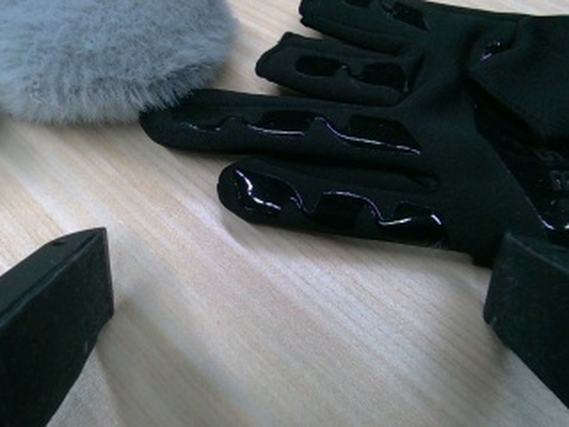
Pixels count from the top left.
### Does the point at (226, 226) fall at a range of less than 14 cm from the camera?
Yep

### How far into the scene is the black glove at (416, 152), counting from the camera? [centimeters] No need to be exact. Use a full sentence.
Looking through the camera, the black glove at (416, 152) is about 10 cm away.

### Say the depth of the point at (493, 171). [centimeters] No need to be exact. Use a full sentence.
The z-distance from the camera to the point at (493, 171) is 9 cm.

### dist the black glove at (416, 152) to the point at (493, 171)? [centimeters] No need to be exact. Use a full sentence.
The distance from the black glove at (416, 152) to the point at (493, 171) is 2 cm.

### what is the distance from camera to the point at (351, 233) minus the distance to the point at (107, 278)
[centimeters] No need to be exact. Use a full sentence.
In this image, the point at (351, 233) is behind the point at (107, 278) by roughly 2 cm.

